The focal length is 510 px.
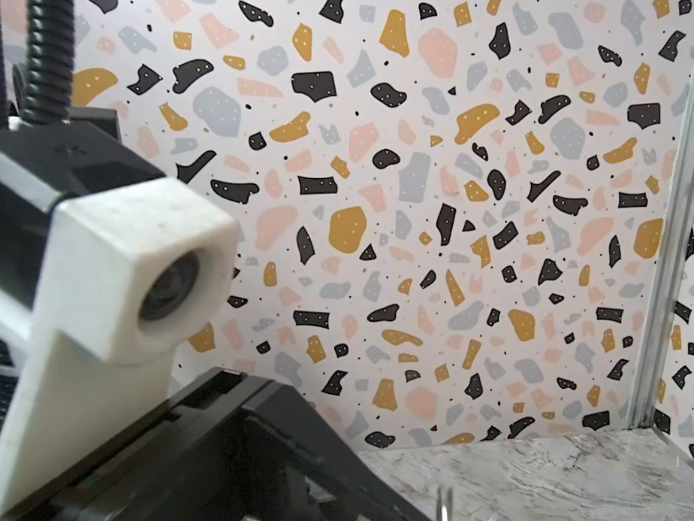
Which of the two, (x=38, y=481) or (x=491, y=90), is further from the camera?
(x=491, y=90)

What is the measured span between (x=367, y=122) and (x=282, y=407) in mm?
611

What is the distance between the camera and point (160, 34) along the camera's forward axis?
71.0 centimetres

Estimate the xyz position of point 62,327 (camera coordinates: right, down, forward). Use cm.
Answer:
(-5.5, 1.3, 11.5)

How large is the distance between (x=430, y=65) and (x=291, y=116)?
8.06 inches

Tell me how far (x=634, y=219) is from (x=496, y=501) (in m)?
0.479

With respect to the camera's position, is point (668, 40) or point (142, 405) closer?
point (142, 405)

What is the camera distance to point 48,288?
4.43 inches

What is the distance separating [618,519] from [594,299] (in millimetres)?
337

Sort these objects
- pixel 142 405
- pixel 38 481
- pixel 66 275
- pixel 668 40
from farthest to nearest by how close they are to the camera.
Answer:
pixel 668 40, pixel 142 405, pixel 38 481, pixel 66 275

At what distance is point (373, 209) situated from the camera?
29.96 inches

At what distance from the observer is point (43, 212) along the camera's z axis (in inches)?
4.24

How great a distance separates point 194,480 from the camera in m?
0.155

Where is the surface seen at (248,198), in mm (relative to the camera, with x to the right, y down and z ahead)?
(-127, -78, 755)

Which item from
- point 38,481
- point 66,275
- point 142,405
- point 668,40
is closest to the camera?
point 66,275

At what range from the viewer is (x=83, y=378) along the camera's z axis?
0.134 m

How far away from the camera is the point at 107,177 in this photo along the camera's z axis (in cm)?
11.9

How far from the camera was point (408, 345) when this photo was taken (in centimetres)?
80.5

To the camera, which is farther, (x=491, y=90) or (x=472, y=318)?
(x=472, y=318)

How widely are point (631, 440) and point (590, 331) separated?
0.596ft

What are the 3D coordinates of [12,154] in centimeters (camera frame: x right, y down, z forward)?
(-6.2, -1.8, 11.3)

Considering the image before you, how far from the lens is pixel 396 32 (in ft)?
2.346

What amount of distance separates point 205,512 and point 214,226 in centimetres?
8.9
